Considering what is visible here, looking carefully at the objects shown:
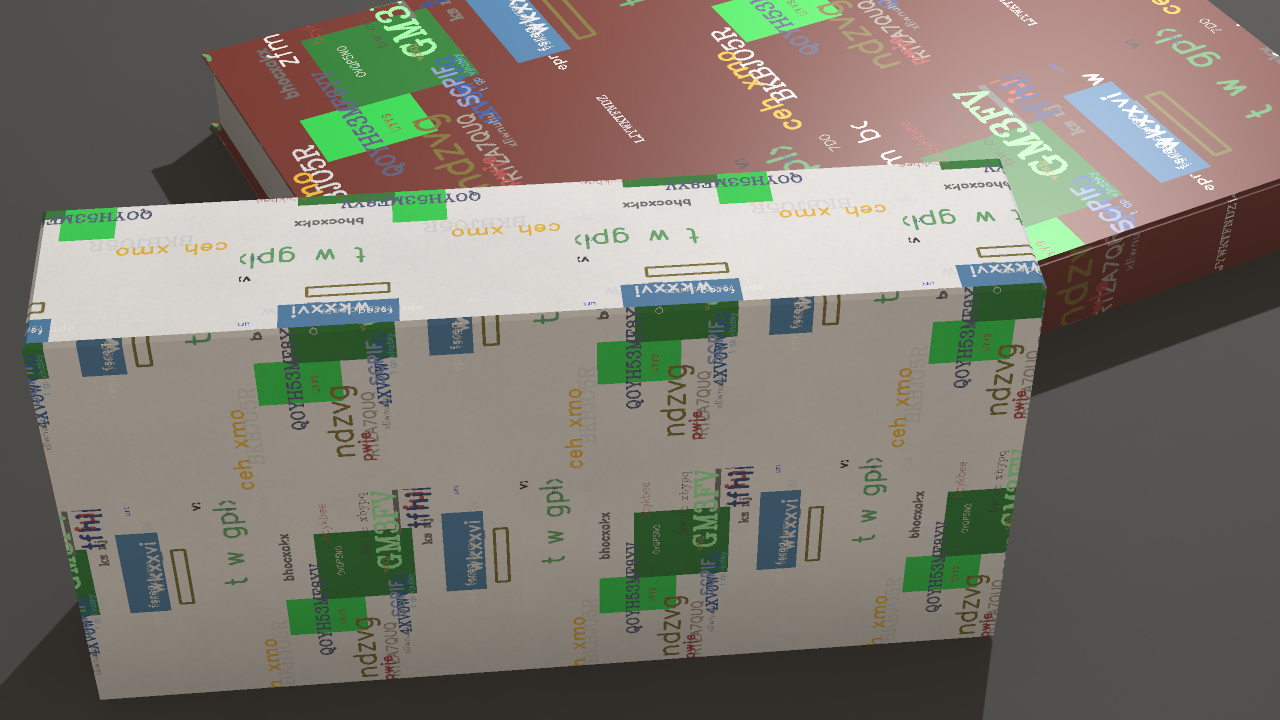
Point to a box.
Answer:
[534, 422]

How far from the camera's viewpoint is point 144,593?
0.43m

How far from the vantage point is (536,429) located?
0.41 metres

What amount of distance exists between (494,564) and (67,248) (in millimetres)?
97

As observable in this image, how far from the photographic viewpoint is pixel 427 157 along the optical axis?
54.8cm

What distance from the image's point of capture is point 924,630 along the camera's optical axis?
18.14 inches

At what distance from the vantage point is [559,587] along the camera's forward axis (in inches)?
17.41

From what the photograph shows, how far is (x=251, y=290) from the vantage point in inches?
15.84

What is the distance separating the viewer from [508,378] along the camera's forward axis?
1.333ft

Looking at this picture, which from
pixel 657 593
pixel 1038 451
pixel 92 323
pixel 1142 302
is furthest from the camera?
pixel 1142 302

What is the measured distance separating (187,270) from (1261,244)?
0.27m

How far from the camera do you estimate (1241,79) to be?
0.57 m

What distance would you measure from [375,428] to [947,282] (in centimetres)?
10.4

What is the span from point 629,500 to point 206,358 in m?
0.08

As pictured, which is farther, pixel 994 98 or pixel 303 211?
pixel 994 98

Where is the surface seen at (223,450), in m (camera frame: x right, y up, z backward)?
(-0.073, -0.016, -0.411)

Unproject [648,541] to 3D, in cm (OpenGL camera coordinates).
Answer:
(0.2, -3.4, -43.6)

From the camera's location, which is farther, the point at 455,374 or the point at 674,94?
the point at 674,94
